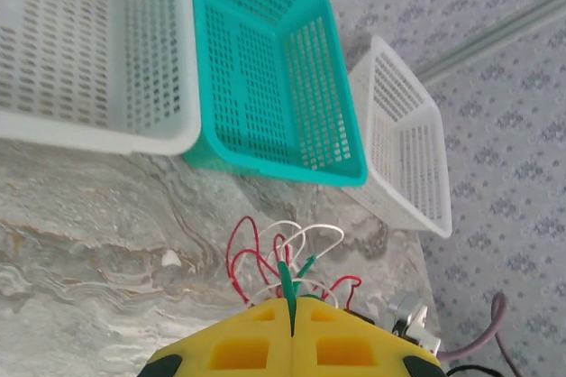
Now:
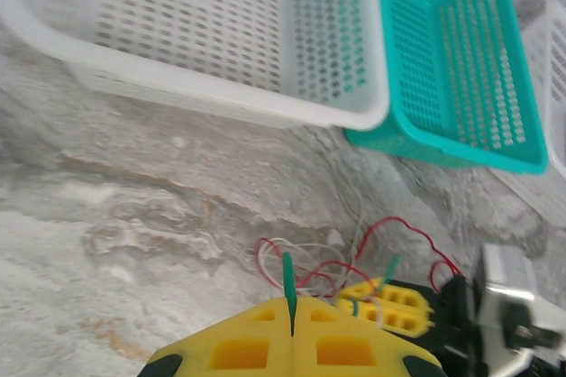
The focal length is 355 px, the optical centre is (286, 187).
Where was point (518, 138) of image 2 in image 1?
[345, 155]
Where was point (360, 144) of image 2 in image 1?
[198, 165]
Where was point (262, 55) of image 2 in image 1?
[87, 79]
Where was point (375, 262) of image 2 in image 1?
[215, 278]
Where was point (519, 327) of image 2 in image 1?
hidden
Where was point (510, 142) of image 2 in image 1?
[339, 159]
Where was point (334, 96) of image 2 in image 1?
[156, 121]
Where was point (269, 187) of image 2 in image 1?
[94, 212]
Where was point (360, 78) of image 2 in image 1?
[176, 105]
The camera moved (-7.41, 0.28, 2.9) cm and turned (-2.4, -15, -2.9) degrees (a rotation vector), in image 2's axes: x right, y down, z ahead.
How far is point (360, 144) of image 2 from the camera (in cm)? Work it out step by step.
Same point in image 1: (198, 165)
Lens distortion: small
With the camera's turn undone = (198, 165) rotated by (2.4, 15, 2.9) degrees = (294, 149)
Disparity in x = 294 - 360 = -66 px
Pixels from centre = 294 - 286 = 8 px
Depth = (focal length * move right - pixels from centre * move ahead) / disparity = (355 * (-7.41) - 8 * 2.9) / (-66) = (-2630.55 - 23.2) / (-66) = -2653.75 / (-66) = 40.2 cm
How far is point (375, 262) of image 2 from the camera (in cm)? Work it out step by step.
Same point in image 1: (215, 278)
Lens distortion: small
With the camera's turn undone = (215, 278) rotated by (2.4, 15, 2.9) degrees = (305, 259)
Disparity in x = 305 - 375 = -70 px
Pixels from centre = 305 - 286 = 19 px
Depth = (focal length * move right - pixels from centre * move ahead) / disparity = (355 * (-7.41) - 19 * 2.9) / (-70) = (-2630.55 - 55.1) / (-70) = -2685.65 / (-70) = 38.4 cm
